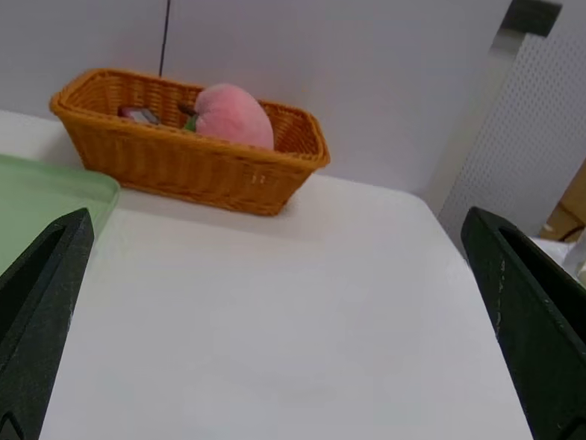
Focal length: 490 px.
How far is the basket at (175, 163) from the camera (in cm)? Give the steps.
Real size ≈ 25.8 cm
Edge pixels: (55, 113), (314, 170)
Size in pixels = √((314 − 55)² + (170 − 113)²) = 265 px
Distance from the camera = focal length × real size / size in pixels = 490 × 25.8 / 265 = 47.7 cm
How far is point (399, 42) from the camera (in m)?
0.607
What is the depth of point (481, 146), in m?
1.420
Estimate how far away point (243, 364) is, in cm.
34.9
